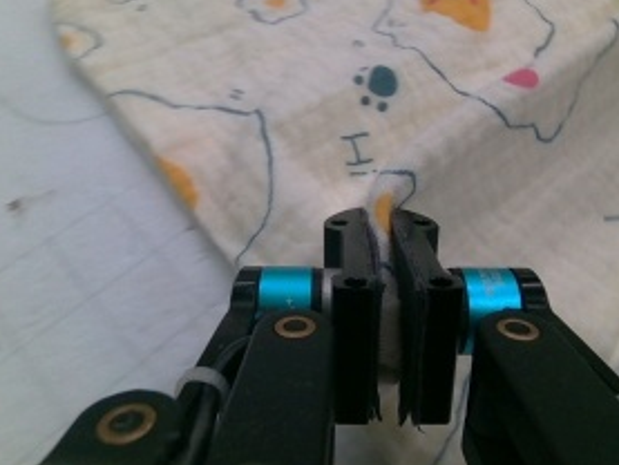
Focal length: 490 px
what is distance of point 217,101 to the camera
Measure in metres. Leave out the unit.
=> 0.167
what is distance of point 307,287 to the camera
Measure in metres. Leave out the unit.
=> 0.083
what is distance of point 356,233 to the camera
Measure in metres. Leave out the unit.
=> 0.093
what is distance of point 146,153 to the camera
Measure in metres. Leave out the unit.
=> 0.153
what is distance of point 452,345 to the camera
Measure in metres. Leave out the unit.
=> 0.076
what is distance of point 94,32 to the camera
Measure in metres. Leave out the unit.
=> 0.190
